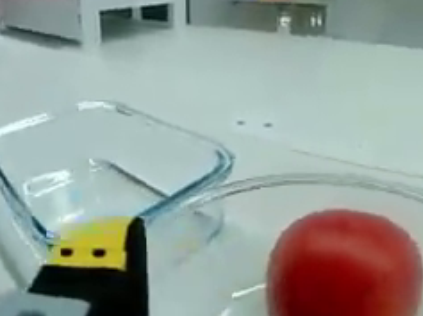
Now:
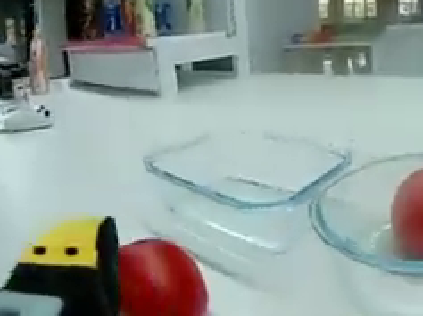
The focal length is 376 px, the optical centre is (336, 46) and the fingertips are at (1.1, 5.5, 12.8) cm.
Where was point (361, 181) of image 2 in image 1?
[245, 203]
